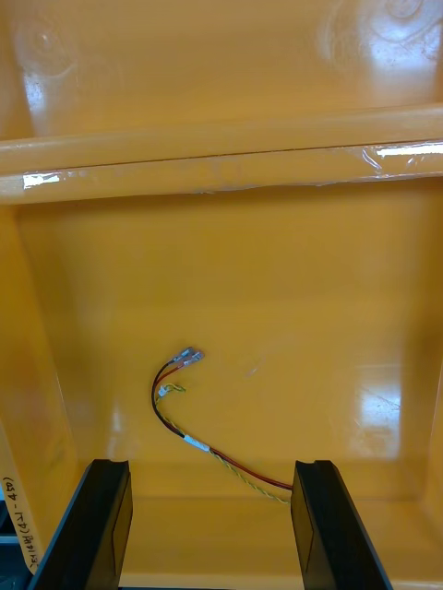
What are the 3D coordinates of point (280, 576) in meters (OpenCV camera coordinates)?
(0.049, 0.210, 0.268)

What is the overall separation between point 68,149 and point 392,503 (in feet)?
1.190

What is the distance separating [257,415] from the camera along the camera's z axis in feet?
0.965

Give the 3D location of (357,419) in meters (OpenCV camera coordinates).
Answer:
(0.115, 0.100, 0.290)

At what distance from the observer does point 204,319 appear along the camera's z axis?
0.269 meters

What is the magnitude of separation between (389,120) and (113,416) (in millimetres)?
282

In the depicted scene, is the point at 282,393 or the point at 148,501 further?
the point at 148,501

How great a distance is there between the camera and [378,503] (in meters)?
0.312

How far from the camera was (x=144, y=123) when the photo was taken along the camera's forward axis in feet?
0.747

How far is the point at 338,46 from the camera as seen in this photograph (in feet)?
0.682

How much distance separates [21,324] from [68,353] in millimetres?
44

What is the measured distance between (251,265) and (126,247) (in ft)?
0.289

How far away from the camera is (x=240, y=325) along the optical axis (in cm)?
26.9

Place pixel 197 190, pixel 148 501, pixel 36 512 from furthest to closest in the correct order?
1. pixel 148 501
2. pixel 36 512
3. pixel 197 190

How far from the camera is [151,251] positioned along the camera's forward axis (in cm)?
25.5

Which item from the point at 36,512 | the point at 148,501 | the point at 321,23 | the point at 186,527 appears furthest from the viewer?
the point at 148,501

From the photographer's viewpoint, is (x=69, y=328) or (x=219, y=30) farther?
(x=69, y=328)

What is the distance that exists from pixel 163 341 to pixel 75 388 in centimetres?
8.9

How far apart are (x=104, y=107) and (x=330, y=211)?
0.520 ft

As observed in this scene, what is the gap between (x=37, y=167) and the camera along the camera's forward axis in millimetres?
180

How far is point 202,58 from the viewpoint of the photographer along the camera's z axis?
214 mm

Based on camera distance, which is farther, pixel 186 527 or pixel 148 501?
pixel 148 501

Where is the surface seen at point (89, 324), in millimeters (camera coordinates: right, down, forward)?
(-94, 23, 278)
